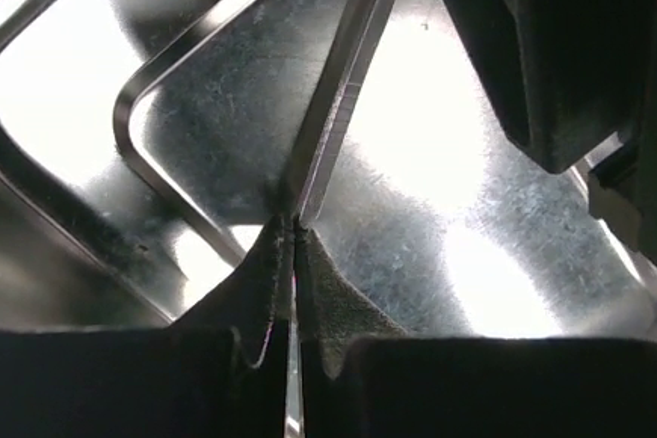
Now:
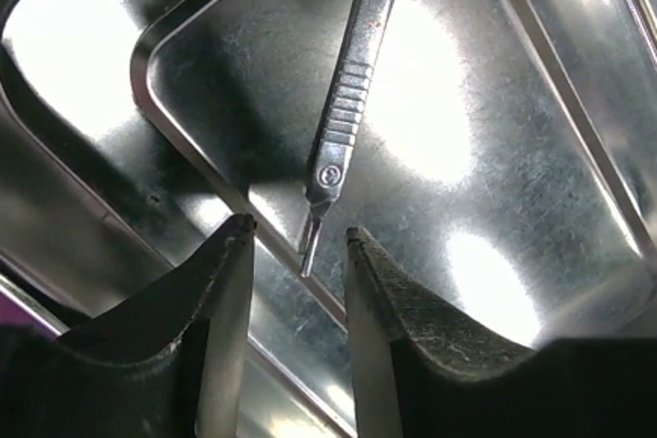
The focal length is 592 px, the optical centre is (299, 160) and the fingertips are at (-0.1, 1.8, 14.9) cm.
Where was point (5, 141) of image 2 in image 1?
out of view
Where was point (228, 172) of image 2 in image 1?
[217, 219]
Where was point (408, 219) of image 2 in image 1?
[402, 259]
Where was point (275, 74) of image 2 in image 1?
[260, 120]
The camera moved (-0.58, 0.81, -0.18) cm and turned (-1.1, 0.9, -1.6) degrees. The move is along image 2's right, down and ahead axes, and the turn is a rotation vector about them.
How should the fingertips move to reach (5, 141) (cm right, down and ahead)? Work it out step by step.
In image 1: out of view, so can't triangulate
Estimated depth ≈ 13.2 cm
Right of the camera = (x - centre x) · depth / focal length = (5 - 299) · 13.2 / 592 = -6.6 cm
Down from the camera = (y - centre y) · depth / focal length = (141 - 160) · 13.2 / 592 = -0.4 cm
From the fingertips = (right, down, depth) - fingertips = (-6.6, -0.4, 13.2) - (-0.1, 1.8, 14.9) = (-6.5, -2.2, -1.7) cm
If I closed now, would that point be between the fingertips? no
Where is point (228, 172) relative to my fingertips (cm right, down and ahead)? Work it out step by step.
In image 1: (217, 219)
Lens distortion: small
Corrected for the turn = (217, 219) rotated by (1.1, -0.9, 1.6) degrees = (206, 205)
Disparity in y = 205 - 172 = 33 px
Pixels from centre = 205 - 160 = 45 px
Depth = (focal length · move down - pixels from centre · move ahead) / disparity = (592 · 0.81 - 45 · (-0.18)) / 33 = (479.52 - (-8.1)) / 33 = 487.62 / 33 = 14.8 cm
Right of the camera = (x - centre x) · depth / focal length = (228 - 299) · 14.8 / 592 = -1.8 cm
Down from the camera = (y - centre y) · depth / focal length = (172 - 160) · 14.8 / 592 = 0.3 cm
From the fingertips = (right, down, depth) - fingertips = (-1.8, 0.3, 14.8) - (-0.1, 1.8, 14.9) = (-1.7, -1.5, -0.1) cm
If I closed now, would that point be between the fingertips? maybe
